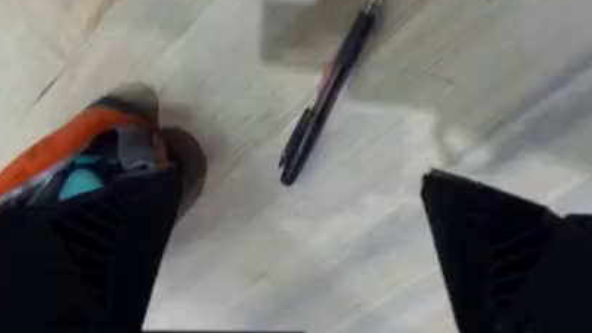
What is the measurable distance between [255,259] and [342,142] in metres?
0.121

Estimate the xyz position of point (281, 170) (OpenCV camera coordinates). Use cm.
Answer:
(-1.0, 0.2, 37.4)

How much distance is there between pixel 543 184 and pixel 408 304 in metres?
0.131

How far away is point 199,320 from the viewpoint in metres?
0.452

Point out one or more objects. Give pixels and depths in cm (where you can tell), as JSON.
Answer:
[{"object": "bag", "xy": [43, 174]}, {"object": "black pen", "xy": [332, 85], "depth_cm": 33.1}]

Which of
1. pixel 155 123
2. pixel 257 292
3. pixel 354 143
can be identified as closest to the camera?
pixel 354 143

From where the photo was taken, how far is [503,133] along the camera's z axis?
32.8 centimetres

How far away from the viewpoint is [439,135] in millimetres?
338

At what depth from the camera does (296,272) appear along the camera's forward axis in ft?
1.339

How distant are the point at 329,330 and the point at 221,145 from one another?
171mm

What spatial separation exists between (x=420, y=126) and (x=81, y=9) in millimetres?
238

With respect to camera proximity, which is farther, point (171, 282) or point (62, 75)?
point (171, 282)

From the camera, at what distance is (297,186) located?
0.376 meters

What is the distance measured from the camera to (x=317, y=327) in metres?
0.426

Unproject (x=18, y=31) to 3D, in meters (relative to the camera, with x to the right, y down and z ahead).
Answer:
(-0.196, -0.096, 0.375)

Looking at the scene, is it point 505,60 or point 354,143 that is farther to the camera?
point 354,143

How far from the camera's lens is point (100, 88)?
0.379 m

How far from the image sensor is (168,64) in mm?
359
